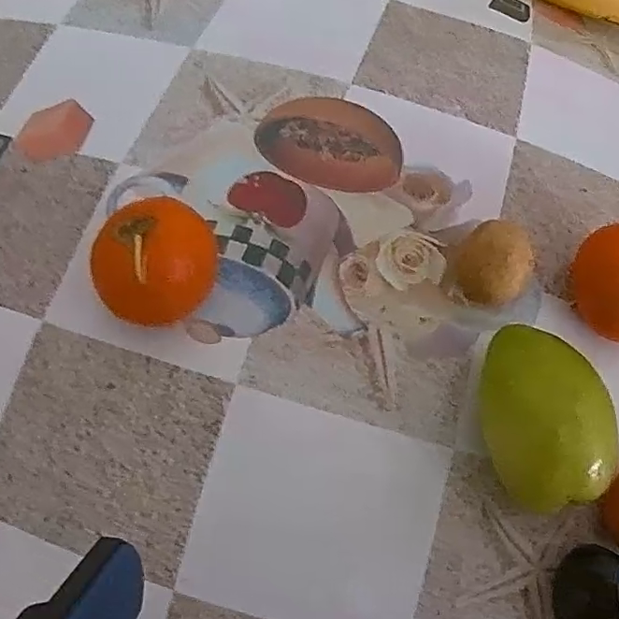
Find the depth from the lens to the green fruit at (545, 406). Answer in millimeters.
141 millimeters, roughly.

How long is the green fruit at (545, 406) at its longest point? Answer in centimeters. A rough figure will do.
5 centimeters.

